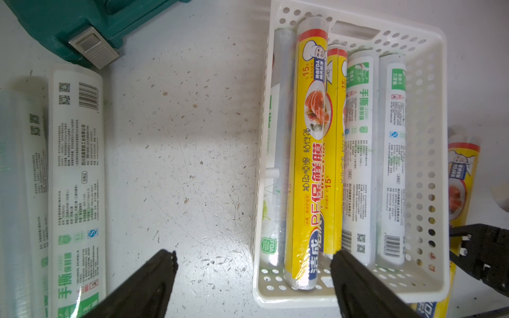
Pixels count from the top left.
Q1. How far past the fingertips, in the pointing direction, is the basket at pixel (361, 29), in inches?
A1. 9.3 inches or so.

Q2. Check the distance from my fingertips to the barcode at pixel (89, 92). I need it in inches.
A2. I'd put it at 10.2 inches.

Q3. left/right + up/down from the gripper axis to the basket at pixel (361, 29)
I need it in inches.
A3. Just 5.9 inches to the right and 5.0 inches up.

